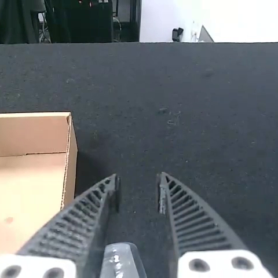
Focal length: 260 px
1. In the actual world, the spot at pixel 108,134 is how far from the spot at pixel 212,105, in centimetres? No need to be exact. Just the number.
14
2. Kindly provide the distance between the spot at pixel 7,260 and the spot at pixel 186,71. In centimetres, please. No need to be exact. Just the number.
35
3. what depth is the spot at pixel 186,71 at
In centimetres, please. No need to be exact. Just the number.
38
